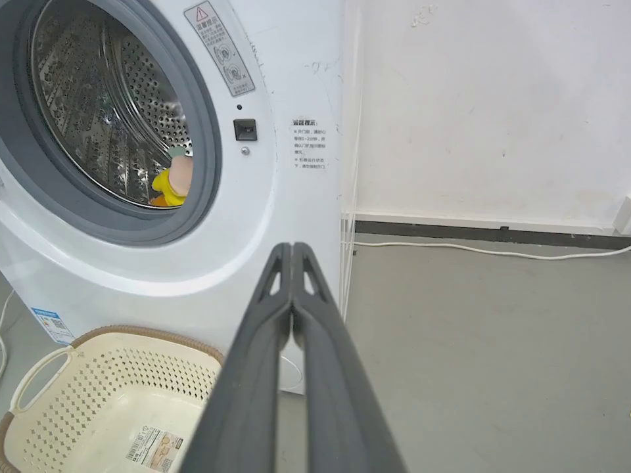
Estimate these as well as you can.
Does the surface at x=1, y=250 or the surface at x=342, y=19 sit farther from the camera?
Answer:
The surface at x=1, y=250
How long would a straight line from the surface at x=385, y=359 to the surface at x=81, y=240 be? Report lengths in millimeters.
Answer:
579 mm
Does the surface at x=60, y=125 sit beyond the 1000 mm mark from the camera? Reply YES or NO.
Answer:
NO
